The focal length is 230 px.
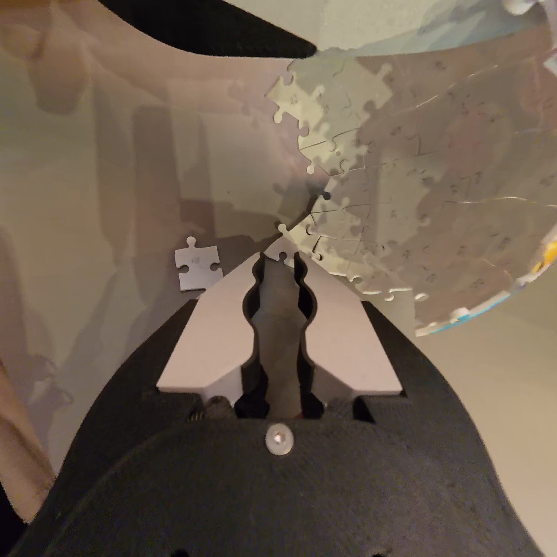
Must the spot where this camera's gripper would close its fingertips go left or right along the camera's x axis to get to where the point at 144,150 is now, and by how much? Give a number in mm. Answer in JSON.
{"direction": "left", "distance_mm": 95}

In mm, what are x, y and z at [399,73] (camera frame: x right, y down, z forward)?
(56, -94, 108)

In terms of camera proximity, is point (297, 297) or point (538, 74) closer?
point (538, 74)

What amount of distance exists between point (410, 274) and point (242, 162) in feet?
0.43

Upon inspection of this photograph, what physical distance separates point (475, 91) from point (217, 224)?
140 millimetres

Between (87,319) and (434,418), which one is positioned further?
(87,319)

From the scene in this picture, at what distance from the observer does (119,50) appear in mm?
177

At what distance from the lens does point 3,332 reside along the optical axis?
0.457ft

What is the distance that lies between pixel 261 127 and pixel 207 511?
20.1 cm

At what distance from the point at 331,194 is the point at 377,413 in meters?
0.13

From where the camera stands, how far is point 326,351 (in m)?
0.07

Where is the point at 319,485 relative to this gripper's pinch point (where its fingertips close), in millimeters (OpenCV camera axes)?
(7, 53, -109)

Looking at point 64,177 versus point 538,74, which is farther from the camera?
point 64,177

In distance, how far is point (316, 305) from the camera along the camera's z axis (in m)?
0.09

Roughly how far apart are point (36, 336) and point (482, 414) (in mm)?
276

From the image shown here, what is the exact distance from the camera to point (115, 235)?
0.503 ft

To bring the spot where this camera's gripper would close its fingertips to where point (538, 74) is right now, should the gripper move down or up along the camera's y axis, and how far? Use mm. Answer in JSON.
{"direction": "up", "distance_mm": 43}

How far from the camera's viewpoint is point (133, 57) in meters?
0.18

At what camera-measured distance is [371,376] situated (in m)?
0.07

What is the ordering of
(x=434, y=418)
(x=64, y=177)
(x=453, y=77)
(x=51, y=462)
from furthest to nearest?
1. (x=64, y=177)
2. (x=51, y=462)
3. (x=453, y=77)
4. (x=434, y=418)

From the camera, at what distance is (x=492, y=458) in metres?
0.14

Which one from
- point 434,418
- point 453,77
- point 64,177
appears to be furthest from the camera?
point 64,177

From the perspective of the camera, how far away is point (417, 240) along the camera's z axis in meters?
0.12

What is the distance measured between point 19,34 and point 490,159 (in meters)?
0.32

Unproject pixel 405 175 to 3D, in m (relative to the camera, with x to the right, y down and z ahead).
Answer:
(0.072, -0.058, 0.133)

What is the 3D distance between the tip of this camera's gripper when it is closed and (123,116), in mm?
152

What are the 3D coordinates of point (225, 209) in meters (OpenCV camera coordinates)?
(-0.037, -0.047, 0.160)
